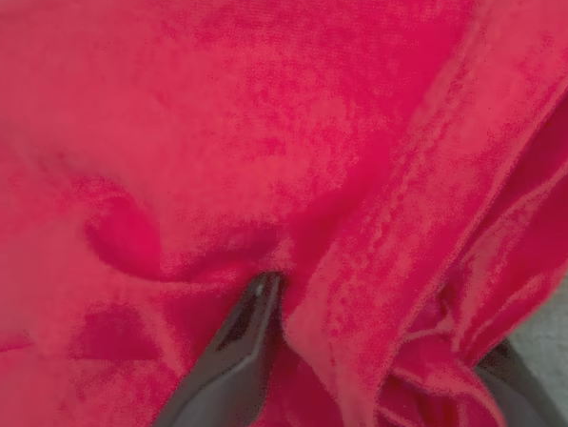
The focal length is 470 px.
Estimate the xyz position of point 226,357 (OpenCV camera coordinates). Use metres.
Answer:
(-0.009, 0.024, 0.079)

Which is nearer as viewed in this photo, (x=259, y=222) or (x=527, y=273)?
(x=527, y=273)

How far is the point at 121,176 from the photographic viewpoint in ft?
0.368

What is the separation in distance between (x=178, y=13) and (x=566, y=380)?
109 millimetres

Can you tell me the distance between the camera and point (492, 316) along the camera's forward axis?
0.077 metres

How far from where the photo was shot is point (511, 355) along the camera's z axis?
74 mm

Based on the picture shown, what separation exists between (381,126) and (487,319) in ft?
0.133

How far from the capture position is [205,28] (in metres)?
0.107

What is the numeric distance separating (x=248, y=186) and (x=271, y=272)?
0.73 inches

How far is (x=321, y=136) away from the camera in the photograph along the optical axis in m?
0.095

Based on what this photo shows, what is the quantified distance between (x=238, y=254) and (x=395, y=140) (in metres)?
0.041

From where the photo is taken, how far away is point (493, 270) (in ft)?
0.255

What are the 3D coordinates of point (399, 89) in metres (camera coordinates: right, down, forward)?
(0.022, -0.024, 0.088)

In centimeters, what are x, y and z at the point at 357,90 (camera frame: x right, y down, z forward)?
(1.4, -2.4, 9.2)

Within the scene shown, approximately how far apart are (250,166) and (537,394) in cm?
6.8

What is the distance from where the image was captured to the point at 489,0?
0.254ft

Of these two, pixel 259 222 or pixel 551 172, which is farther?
pixel 259 222

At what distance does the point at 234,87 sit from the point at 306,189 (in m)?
0.029

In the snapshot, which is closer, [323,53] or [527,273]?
[527,273]

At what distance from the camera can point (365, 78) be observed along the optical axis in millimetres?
92

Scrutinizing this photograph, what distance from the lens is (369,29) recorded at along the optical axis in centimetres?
9.1
